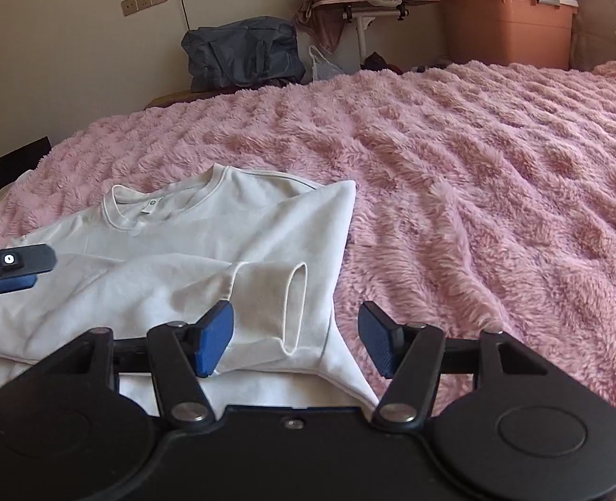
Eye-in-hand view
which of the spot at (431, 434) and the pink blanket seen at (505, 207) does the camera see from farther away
The pink blanket seen at (505, 207).
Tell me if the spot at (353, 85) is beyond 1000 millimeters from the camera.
No.
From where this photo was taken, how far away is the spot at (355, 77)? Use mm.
About 827 millimeters.
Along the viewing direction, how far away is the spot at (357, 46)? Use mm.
About 1426 millimeters.
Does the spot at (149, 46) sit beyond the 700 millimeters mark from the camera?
Yes.
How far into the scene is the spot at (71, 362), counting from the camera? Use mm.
About 70 millimeters.
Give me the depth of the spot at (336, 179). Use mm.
About 413 millimeters.
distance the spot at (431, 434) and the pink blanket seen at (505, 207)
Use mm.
About 330 millimeters.
